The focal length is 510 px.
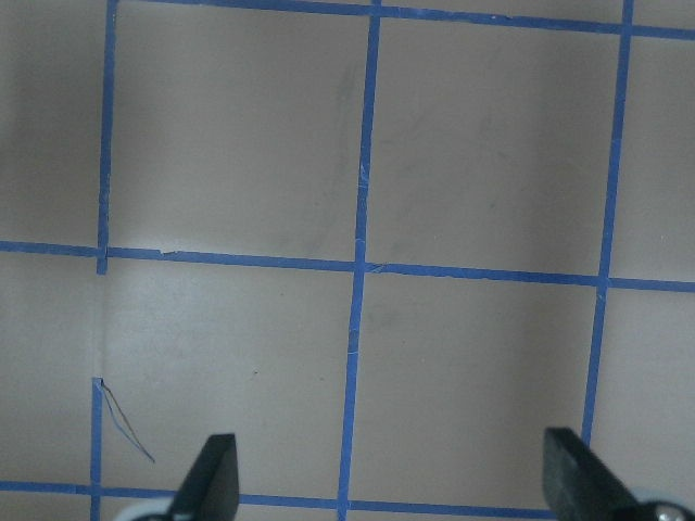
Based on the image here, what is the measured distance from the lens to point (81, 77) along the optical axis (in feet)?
1.539

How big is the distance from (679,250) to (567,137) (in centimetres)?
15.7

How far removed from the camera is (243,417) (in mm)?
498

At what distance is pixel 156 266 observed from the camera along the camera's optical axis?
48.5 cm

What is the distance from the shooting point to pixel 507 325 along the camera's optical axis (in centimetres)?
49.5

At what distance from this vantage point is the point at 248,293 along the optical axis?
1.602 ft

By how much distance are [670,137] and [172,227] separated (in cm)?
48.5

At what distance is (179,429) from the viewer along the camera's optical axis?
1.634 ft

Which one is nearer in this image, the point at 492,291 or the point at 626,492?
the point at 626,492

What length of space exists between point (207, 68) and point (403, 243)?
0.246 meters

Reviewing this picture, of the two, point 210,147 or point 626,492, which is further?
point 210,147

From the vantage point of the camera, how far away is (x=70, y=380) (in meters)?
0.492

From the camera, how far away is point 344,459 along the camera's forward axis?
0.503 m

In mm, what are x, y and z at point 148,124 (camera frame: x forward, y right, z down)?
(474, -189, -128)

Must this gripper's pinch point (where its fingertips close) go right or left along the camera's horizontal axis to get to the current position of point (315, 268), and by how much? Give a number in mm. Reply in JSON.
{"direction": "left", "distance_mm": 45}

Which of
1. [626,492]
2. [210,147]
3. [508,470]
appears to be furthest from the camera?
[508,470]

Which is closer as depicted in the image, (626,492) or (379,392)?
(626,492)

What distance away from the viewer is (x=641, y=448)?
507 millimetres

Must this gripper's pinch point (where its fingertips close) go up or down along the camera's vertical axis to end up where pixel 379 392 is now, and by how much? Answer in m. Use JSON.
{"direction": "down", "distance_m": 0.072}

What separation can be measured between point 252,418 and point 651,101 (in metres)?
0.492

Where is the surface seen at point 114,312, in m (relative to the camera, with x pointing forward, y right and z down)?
(0.487, -0.227, 0.050)

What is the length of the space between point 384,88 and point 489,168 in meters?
0.125

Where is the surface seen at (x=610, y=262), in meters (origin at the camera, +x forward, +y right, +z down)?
(0.492, 0.254, 0.001)

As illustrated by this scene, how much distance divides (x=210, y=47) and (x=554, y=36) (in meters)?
0.322

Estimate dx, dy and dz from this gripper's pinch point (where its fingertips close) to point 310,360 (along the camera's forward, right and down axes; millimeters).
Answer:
(335, -51, 41)

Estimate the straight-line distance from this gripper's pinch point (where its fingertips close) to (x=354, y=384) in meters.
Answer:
0.343

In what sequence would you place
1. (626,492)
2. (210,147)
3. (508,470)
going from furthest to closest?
(508,470) → (210,147) → (626,492)
